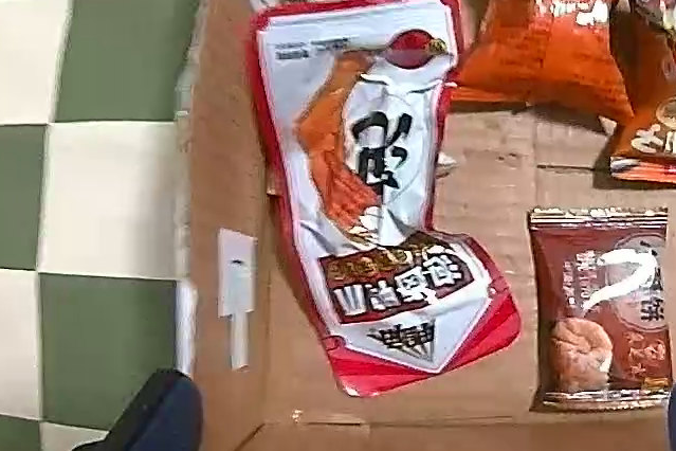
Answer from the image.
Q: Which way across the photo must the red-and-white pouch be dragged so that it reaches the brown packet? Pick right or left.
1) left 2) right
A: 2) right
Q: Could you check if the red-and-white pouch is to the left or right of the orange bag @ (x=549, y=25) in this image?
1) left 2) right
A: 1) left
Q: Regarding the picture, is the brown packet down or up from the orange bag @ (x=549, y=25)?
1) down 2) up
A: 1) down
Q: In the image, should the orange bag @ (x=549, y=25) move up or down to reach the red-and-white pouch?
1) up 2) down
A: 2) down
